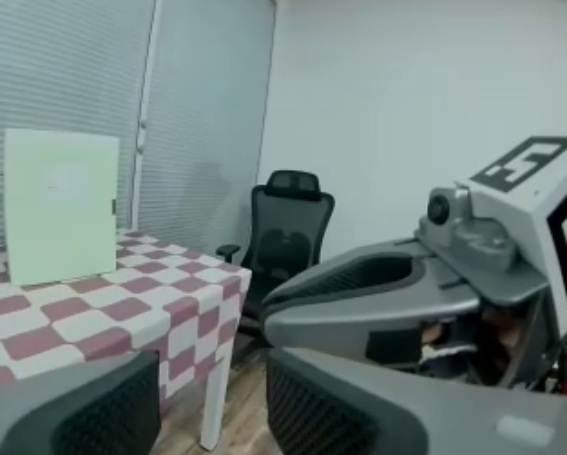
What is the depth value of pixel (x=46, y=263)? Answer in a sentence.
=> I'd say 1.4ft.
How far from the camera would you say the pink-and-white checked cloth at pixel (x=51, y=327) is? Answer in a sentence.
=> It's roughly 1.1ft from the lens.
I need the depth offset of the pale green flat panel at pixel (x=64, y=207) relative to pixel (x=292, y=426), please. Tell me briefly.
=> 1.1ft more distance.
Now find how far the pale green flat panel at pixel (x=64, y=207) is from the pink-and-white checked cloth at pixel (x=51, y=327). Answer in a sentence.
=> The distance is about 0.8ft.
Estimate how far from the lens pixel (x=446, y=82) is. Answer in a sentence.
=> The depth is 5.6ft.
